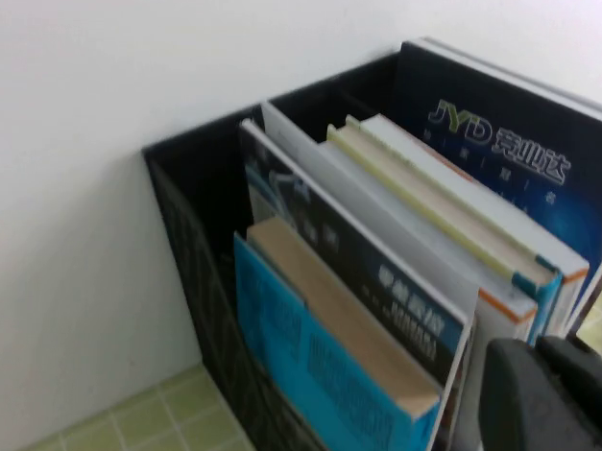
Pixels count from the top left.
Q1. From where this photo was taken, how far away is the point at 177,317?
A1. 55.9 centimeters.

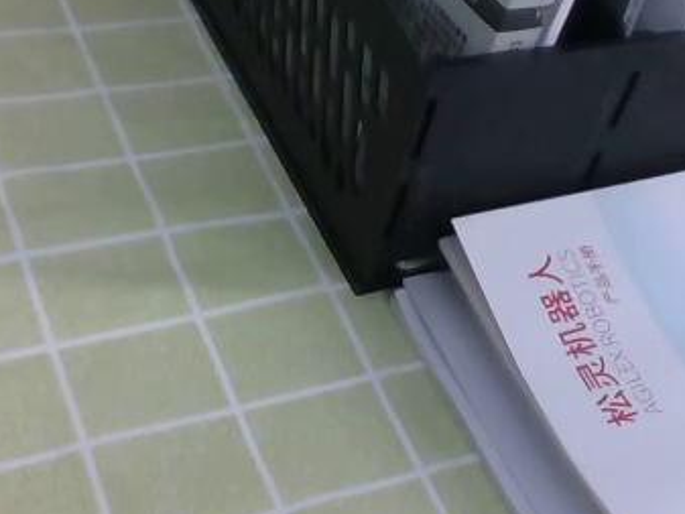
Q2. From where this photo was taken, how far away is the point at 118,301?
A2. 42.5 centimeters.

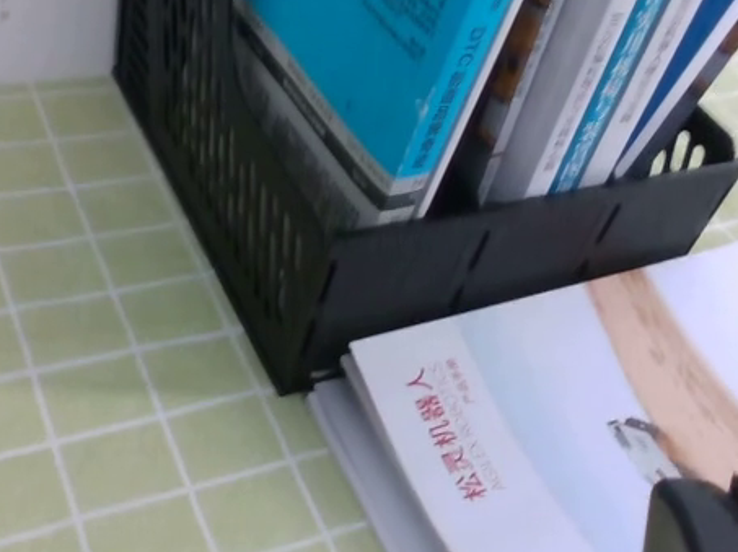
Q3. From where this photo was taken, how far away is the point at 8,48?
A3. 58.4 centimeters.

